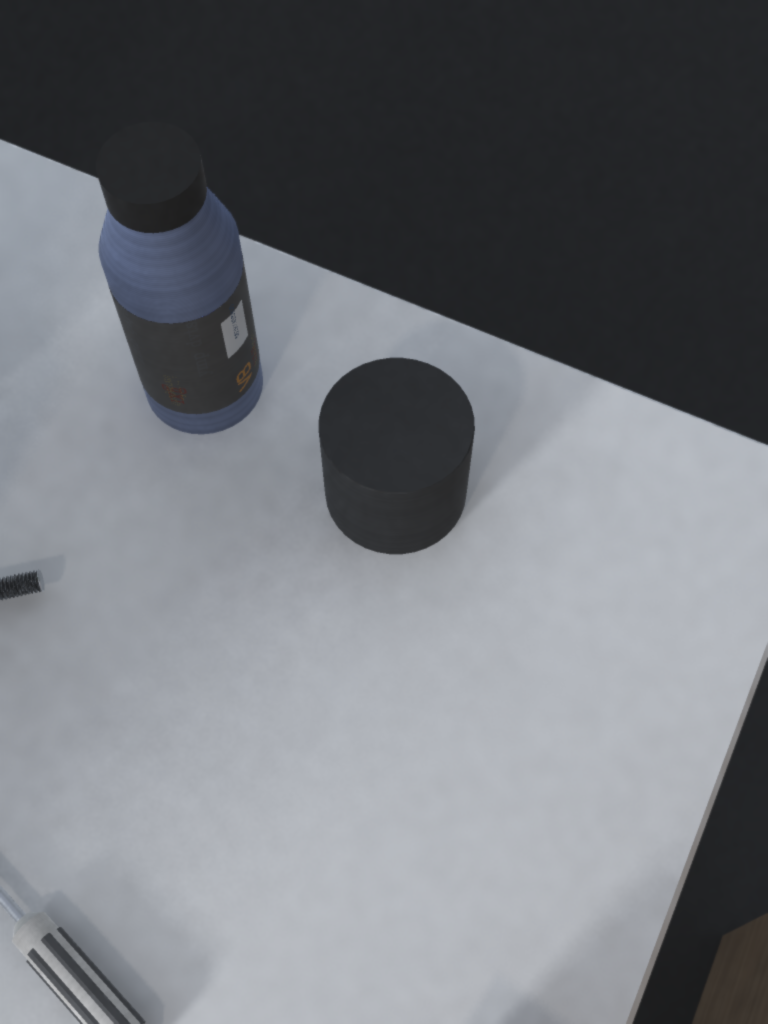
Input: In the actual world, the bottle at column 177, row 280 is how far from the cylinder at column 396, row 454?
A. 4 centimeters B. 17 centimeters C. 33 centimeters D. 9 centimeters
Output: D.
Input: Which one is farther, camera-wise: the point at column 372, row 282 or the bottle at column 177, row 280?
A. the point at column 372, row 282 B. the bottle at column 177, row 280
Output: A.
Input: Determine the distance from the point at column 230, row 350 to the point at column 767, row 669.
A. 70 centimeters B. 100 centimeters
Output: B.
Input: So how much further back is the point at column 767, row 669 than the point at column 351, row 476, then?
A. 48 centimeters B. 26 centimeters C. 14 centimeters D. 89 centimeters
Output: D.
